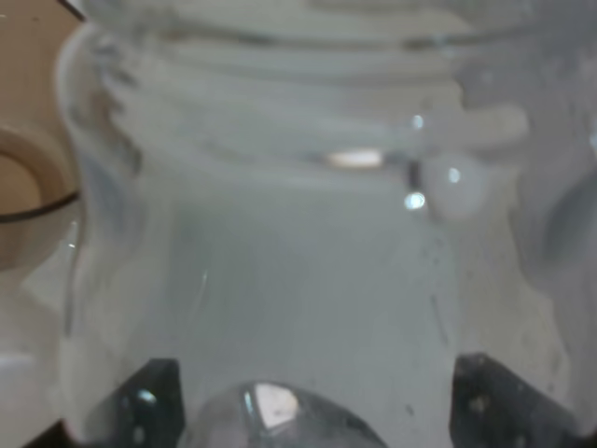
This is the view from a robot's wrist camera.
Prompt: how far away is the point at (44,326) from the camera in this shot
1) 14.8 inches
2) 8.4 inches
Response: 2) 8.4 inches

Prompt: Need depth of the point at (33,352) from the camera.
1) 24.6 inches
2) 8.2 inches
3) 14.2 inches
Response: 2) 8.2 inches

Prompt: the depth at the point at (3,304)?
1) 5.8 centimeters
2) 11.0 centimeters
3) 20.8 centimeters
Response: 3) 20.8 centimeters

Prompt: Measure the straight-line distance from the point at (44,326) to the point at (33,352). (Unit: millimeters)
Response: 10 millimeters

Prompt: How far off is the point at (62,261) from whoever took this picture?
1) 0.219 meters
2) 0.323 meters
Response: 1) 0.219 meters

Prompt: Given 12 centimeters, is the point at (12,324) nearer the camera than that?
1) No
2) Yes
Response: 1) No

